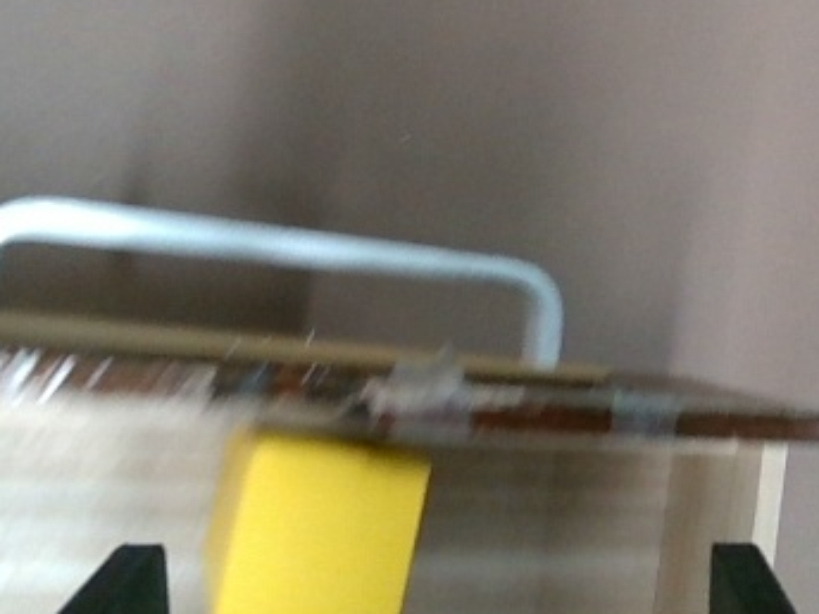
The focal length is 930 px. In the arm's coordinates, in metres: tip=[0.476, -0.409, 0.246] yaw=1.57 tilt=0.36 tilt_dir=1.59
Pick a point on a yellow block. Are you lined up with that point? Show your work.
Yellow block: pixel (317, 517)
Going straight down, the gripper lands at: (343, 441)
Offset right in the image ≈ -0.008 m
Offset up in the image ≈ -0.020 m
Image right, in the arm's axes = (cos(yaw), sin(yaw)) = (cos(1.57), sin(1.57)) = (0.001, 1.000)
Image up, in the arm's axes = (-sin(yaw), cos(yaw)) = (-1.000, 0.001)
Move = offset right × image right + offset up × image up = -0.008 × (0.001, 1.000) + (-0.020) × (-1.000, 0.001) = (0.020, -0.008) m
Target = tip + move = (0.476, -0.409) + (0.020, -0.008) = (0.496, -0.417) m
Distance to move = √(0.020² + (-0.008)²) = 0.022 m
Lined up (within 0.02 m)? 0.022 ≥ 0.02, so no
